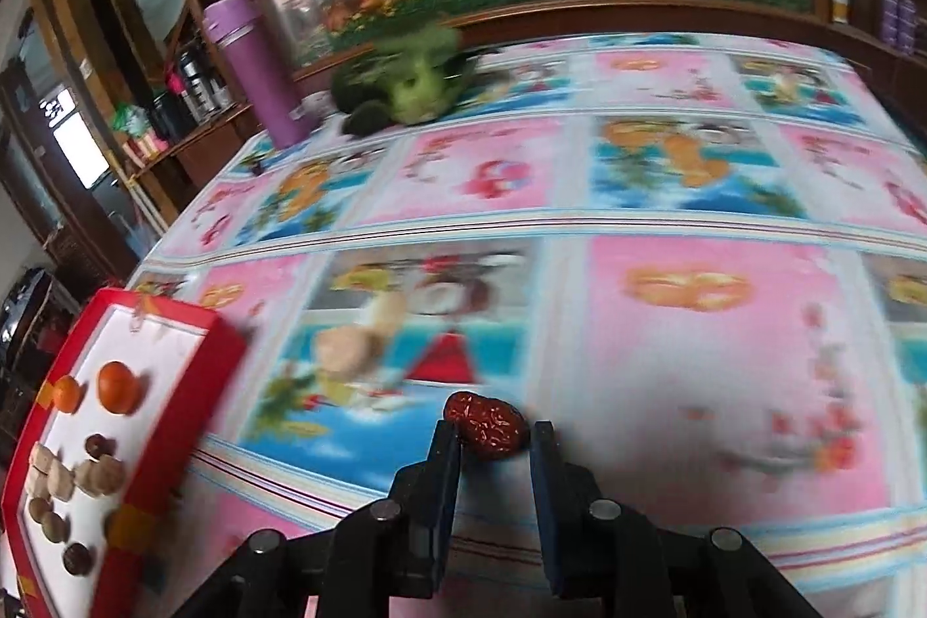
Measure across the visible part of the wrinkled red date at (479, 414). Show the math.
Physical size ≈ 2.7 cm
Edges: (459, 392), (516, 452)
Apparent size = √((516 − 459)² + (452 − 392)²) = 83 px
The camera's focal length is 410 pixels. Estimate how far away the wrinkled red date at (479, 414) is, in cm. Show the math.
Depth = focal length × physical size ÷ apparent size = 410 × 2.7 ÷ 83 = 13.3 cm
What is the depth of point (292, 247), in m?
0.246
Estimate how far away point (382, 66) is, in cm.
27.8
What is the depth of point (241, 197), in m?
0.353
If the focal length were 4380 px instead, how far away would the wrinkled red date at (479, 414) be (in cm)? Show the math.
Depth = focal length × physical size ÷ apparent size = 4380 × 2.7 ÷ 83 = 142.5 cm
